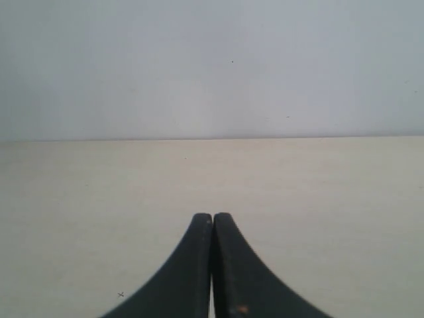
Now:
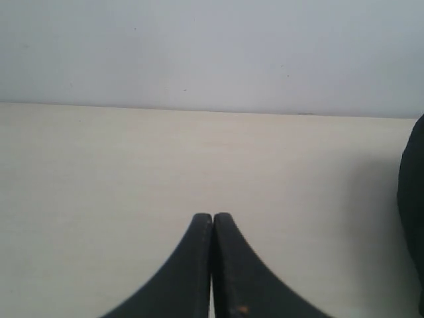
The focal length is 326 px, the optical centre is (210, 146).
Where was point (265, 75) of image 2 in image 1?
[385, 95]
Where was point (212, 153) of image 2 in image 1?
[330, 197]
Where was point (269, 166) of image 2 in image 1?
[404, 216]
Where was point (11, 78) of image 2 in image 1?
[124, 120]
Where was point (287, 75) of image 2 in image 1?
[415, 92]
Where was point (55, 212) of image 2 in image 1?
hidden
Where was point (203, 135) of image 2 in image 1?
[314, 172]
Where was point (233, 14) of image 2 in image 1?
[343, 34]
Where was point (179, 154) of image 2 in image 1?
[291, 199]
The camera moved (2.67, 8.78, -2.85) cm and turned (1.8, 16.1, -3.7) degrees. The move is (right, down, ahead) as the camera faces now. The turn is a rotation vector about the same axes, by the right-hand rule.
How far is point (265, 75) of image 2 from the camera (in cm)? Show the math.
In image 1: (385, 95)
Lens distortion: small
Corrected for the turn = (385, 95) rotated by (-1.8, -16.1, 3.7) degrees = (282, 117)
Disparity in y = 117 - 75 = 42 px
Pixels from centre = 117 - 146 = -29 px
Depth = (focal length × move down - pixels from centre × move ahead) / disparity = (326 × 8.78 - (-29) × (-2.85)) / 42 = (2862.28 - 82.65) / 42 = 2779.63 / 42 = 66.2 cm
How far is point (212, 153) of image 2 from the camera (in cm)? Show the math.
In image 1: (330, 197)
Lens distortion: small
Corrected for the turn = (330, 197) rotated by (-1.8, -16.1, 3.7) degrees = (230, 209)
Disparity in y = 209 - 153 = 56 px
Pixels from centre = 209 - 146 = 63 px
Depth = (focal length × move down - pixels from centre × move ahead) / disparity = (326 × 8.78 - 63 × (-2.85)) / 56 = (2862.28 - (-179.55)) / 56 = 3041.83 / 56 = 54.3 cm
